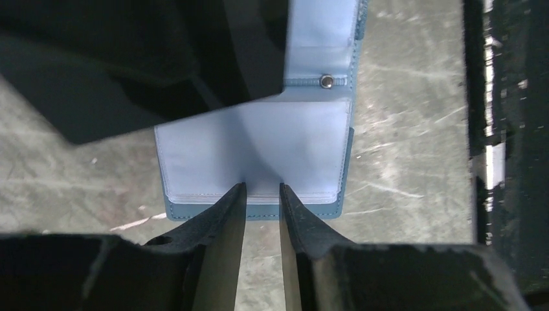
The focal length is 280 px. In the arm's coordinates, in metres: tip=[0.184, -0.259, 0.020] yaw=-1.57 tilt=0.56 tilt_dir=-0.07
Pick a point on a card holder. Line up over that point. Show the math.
Card holder: pixel (273, 140)
Where the gripper would land: (262, 183)
Gap right in the image ≈ 0.006 m
Gap up in the image ≈ 0.025 m
Image right, in the arm's axes = (cos(yaw), sin(yaw)) = (cos(-1.57), sin(-1.57)) = (0.001, -1.000)
Image up, in the arm's axes = (-sin(yaw), cos(yaw)) = (1.000, 0.001)
Move = gap right × image right + gap up × image up = 0.006 × (0.001, -1.000) + 0.025 × (1.000, 0.001) = (0.025, -0.006) m
Target = tip + move = (0.184, -0.259) + (0.025, -0.006) = (0.209, -0.265) m
Distance to move = √(0.025² + (-0.006)²) = 0.026 m
Lined up before the move (within 0.02 m)? 0.026 ≥ 0.02, so no
